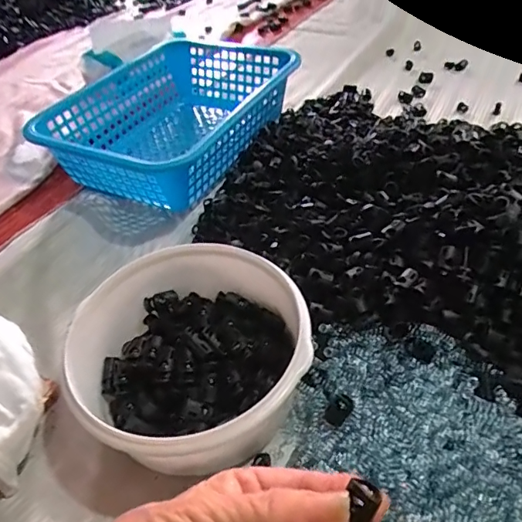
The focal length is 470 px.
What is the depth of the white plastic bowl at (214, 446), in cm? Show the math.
Edge pixels: (62, 356), (314, 356)
Actual span ~ 17.5 cm
Span in pixels = 314 - 62 = 252 px
Depth = focal length * actual span / span in pixels = 470 * 17.5 / 252 = 32.6 cm
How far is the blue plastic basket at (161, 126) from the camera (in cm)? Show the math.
Edge pixels: (72, 179), (297, 53)
Actual span ~ 31.8 cm
Span in pixels = sqrt((297 - 72)**2 + (179 - 53)**2) = 258 px
Depth = focal length * actual span / span in pixels = 470 * 31.8 / 258 = 57.9 cm
